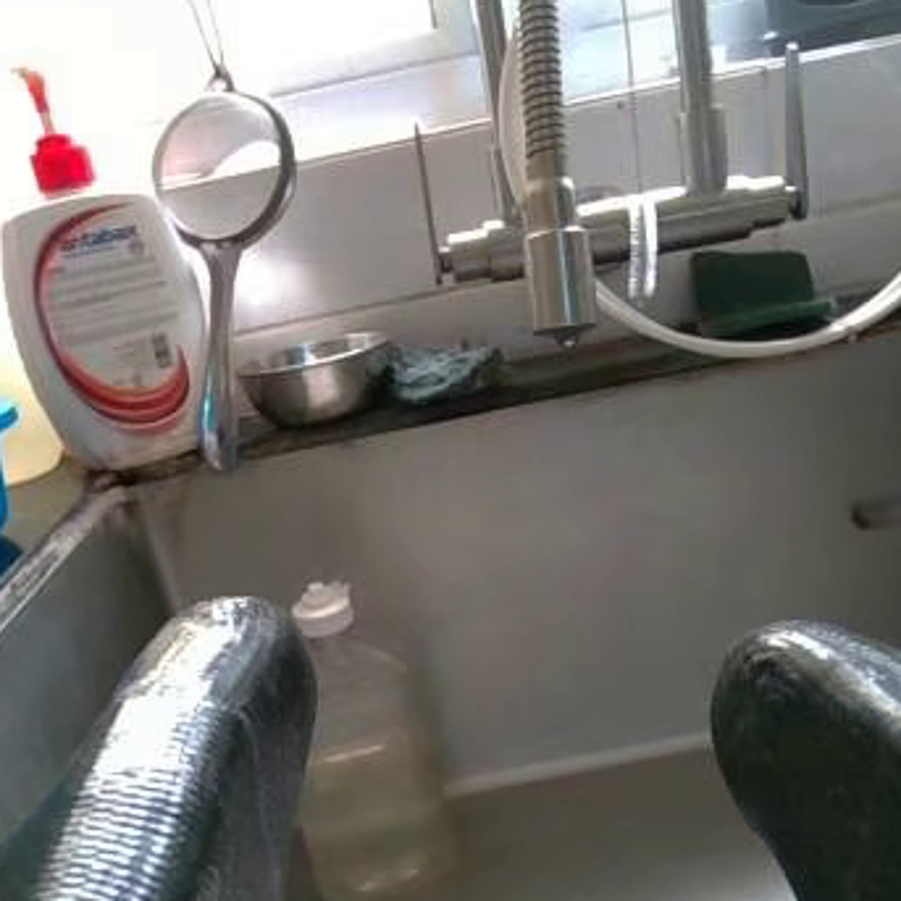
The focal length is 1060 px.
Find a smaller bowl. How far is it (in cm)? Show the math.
Position in the image: (311, 384)
Edges: (249, 396), (388, 367)
Apparent size = sqrt((388 - 249)^2 + (396 - 367)^2) = 142 px
Actual size ≈ 7.3 cm
Distance from the camera = focal length * actual size / apparent size = 1060 * 7.3 / 142 = 54.5 cm
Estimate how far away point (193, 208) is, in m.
0.550
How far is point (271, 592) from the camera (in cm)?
57.2
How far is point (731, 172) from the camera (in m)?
0.540
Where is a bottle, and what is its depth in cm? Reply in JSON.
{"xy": [376, 826], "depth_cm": 54.4}
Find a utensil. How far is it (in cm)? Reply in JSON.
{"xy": [224, 164], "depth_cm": 55.1}
